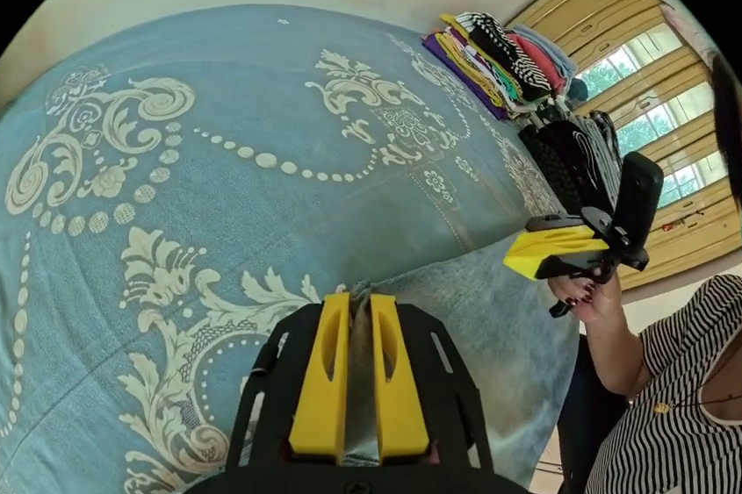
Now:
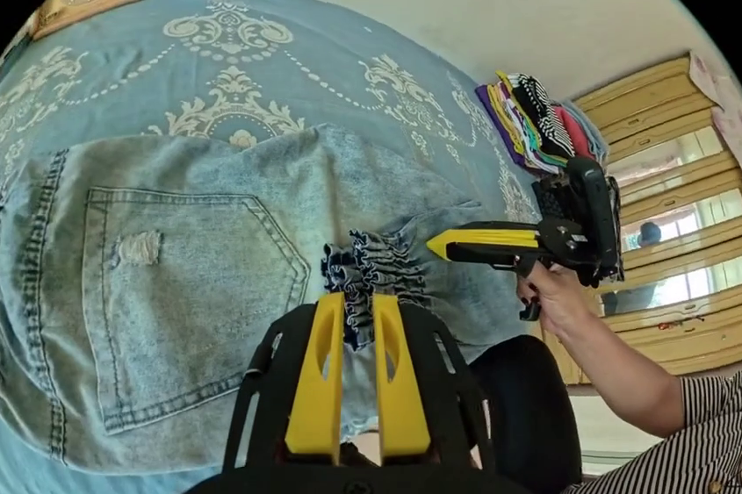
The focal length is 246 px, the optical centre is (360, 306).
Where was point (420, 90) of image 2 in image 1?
[390, 86]
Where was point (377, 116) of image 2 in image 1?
[382, 179]
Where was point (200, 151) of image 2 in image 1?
hidden
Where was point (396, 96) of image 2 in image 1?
[378, 119]
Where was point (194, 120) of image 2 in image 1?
[167, 407]
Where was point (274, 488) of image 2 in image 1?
on the gripper
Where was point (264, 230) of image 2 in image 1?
out of view
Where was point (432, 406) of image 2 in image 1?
on the gripper
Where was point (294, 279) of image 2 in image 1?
out of view
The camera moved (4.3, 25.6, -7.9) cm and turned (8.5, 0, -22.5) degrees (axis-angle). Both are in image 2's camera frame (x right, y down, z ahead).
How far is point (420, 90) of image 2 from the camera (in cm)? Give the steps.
Same point in image 1: (390, 86)
Lens distortion: too large to triangulate
Estimated depth ≈ 48.1 cm
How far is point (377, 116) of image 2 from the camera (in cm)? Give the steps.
Same point in image 1: (382, 179)
Lens distortion: too large to triangulate
Estimated depth ≈ 36.8 cm
